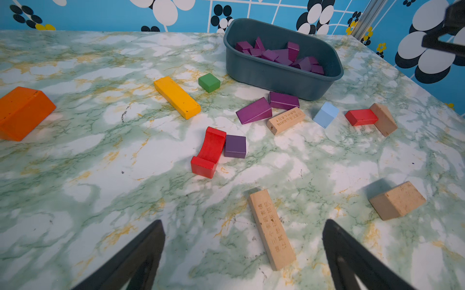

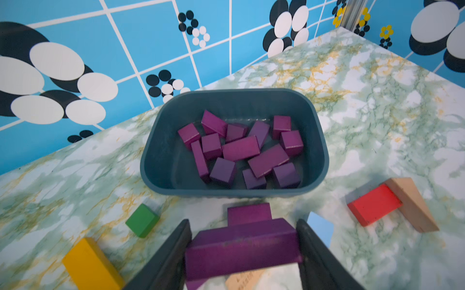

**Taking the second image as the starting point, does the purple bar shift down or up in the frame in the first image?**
Up

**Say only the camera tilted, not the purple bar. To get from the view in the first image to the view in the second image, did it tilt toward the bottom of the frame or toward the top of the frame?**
Toward the top of the frame

